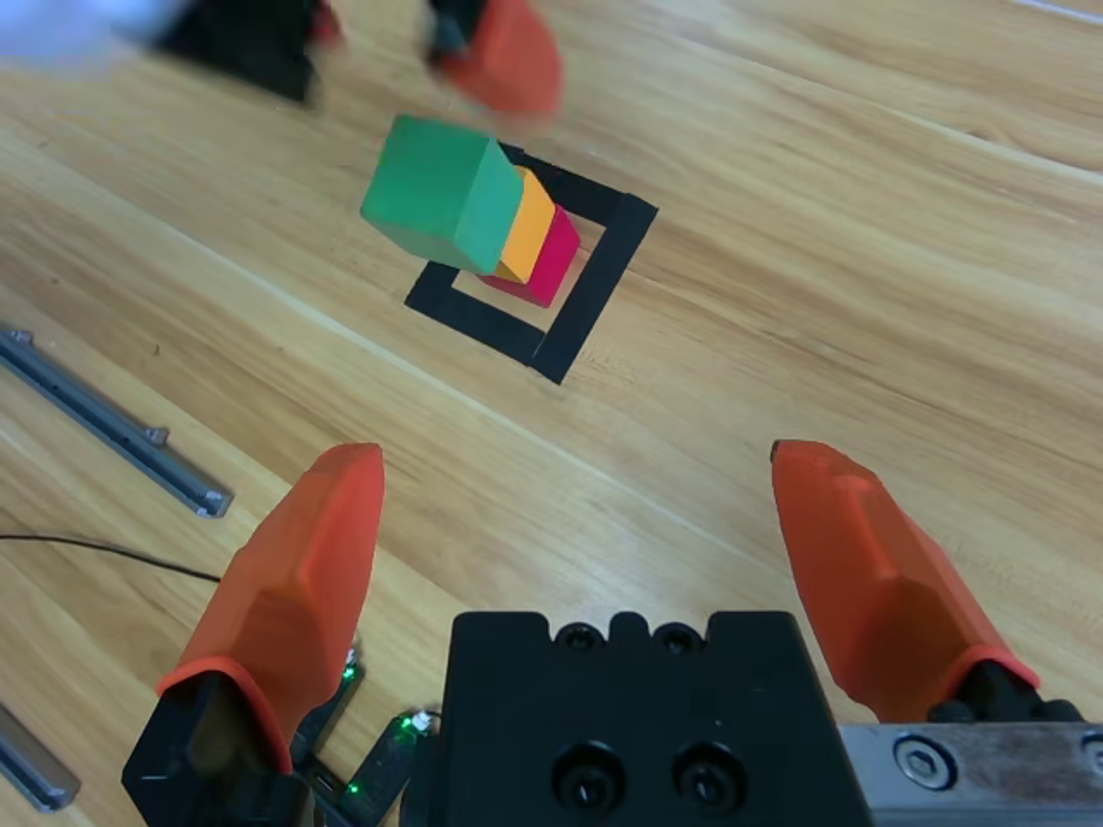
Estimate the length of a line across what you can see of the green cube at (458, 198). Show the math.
Real size ≈ 5.3 cm
Edge pixels: (378, 168), (512, 218)
Size in pixels = √((512 - 378)² + (218 - 168)²) = 143 px
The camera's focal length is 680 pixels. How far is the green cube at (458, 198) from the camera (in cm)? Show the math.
Depth = focal length × real size / size in pixels = 680 × 5.3 / 143 = 25.2 cm
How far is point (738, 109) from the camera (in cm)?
33.7
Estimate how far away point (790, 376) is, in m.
0.313
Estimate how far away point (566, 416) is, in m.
0.339
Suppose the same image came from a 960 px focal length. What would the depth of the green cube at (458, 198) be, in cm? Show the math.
Depth = focal length × real size / size in pixels = 960 × 5.3 / 143 = 35.6 cm
